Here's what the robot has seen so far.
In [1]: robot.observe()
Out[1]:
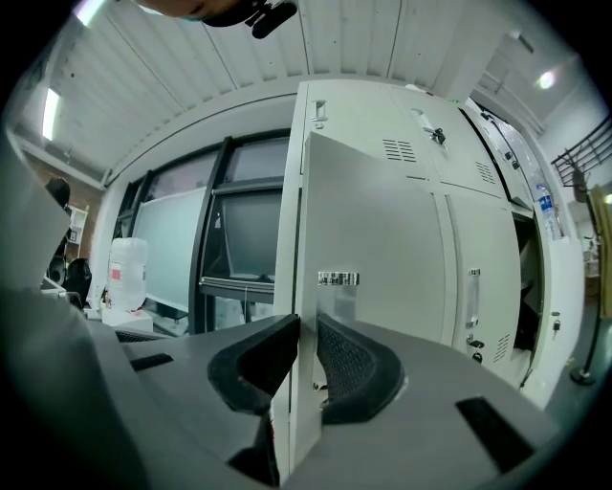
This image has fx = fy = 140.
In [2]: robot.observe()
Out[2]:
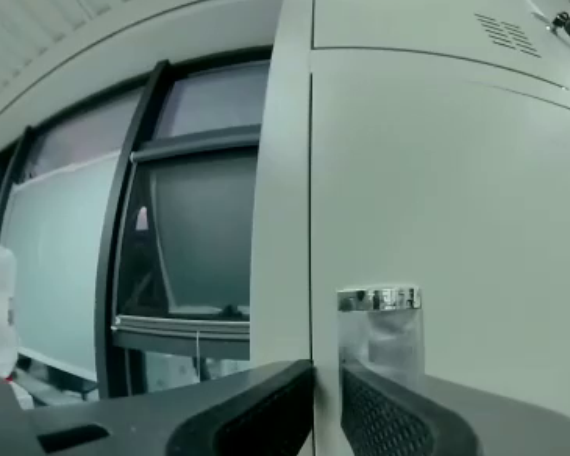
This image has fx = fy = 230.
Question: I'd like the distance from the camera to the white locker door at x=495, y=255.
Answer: about 0.101 m

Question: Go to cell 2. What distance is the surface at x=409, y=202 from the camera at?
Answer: about 0.120 m

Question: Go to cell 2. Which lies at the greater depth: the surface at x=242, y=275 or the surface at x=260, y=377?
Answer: the surface at x=242, y=275

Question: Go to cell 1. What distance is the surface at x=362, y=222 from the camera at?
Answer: about 0.132 m

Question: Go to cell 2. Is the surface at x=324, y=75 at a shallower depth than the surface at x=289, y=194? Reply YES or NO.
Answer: NO

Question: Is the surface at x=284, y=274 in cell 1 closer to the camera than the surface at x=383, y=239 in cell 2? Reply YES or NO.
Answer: NO

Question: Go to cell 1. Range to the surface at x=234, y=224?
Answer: about 1.180 m

